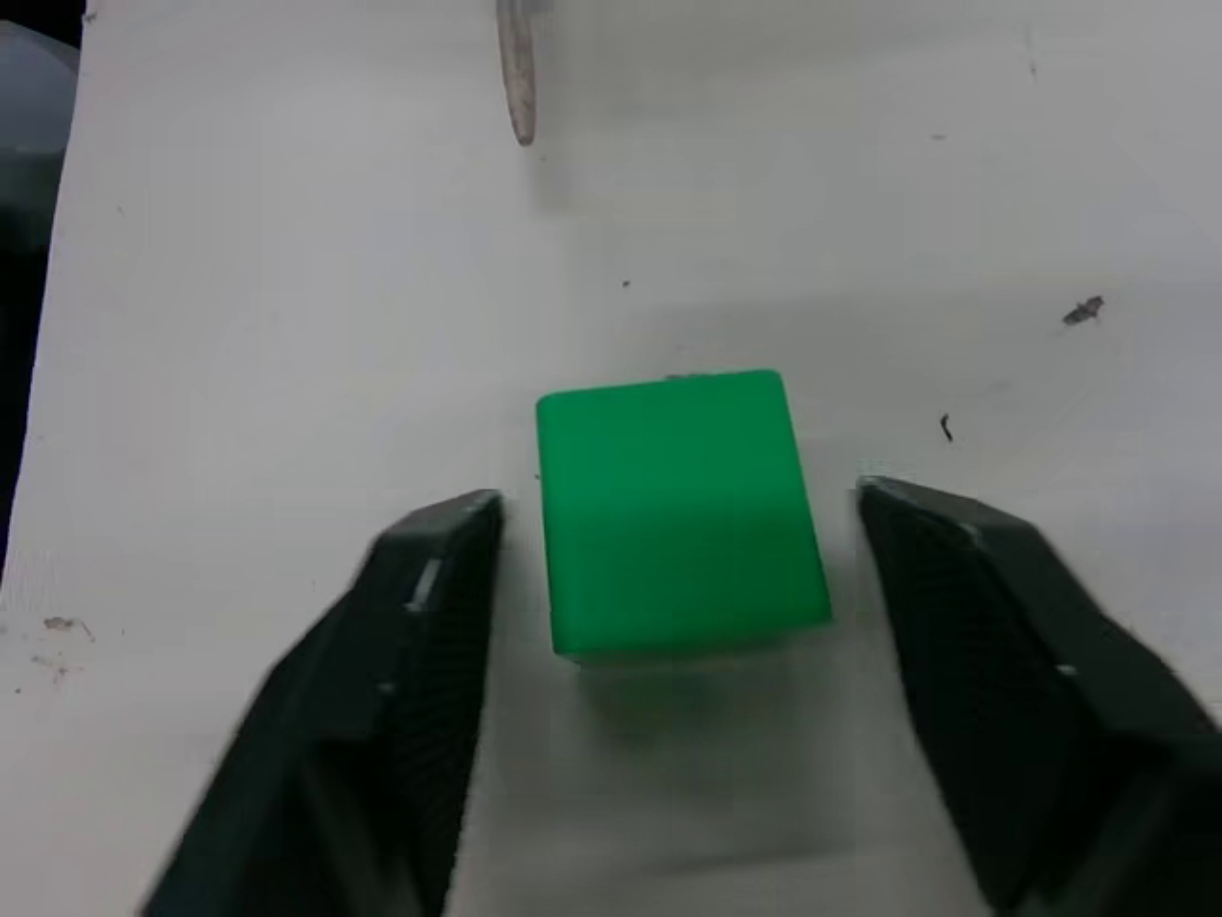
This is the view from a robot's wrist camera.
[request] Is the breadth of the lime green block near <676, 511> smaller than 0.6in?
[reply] No.
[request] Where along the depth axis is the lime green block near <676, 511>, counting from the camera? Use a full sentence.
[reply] From the lens, the lime green block near <676, 511> is about 84mm away.
